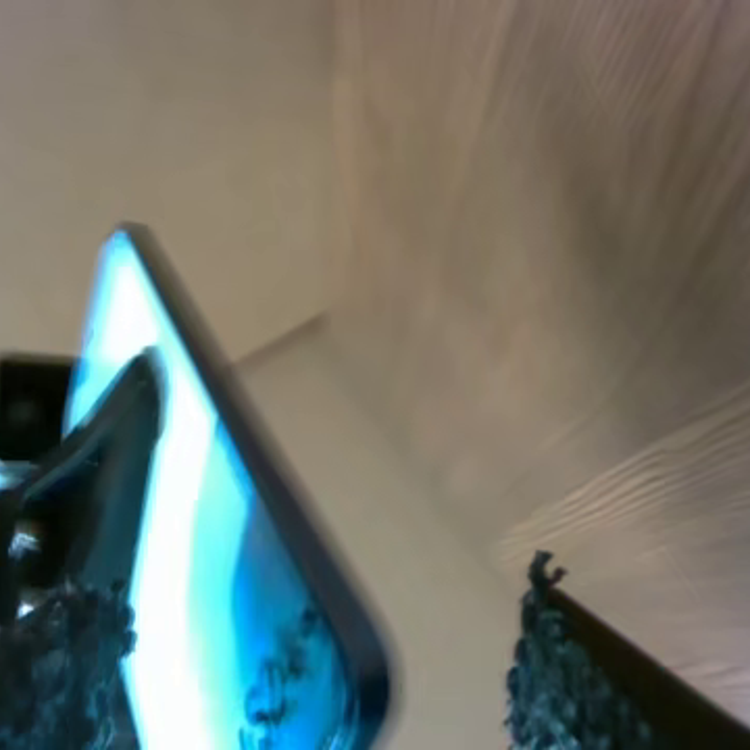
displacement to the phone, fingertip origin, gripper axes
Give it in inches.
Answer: 0.4 inches to the left / 0.6 inches down / 0.2 inches forward.
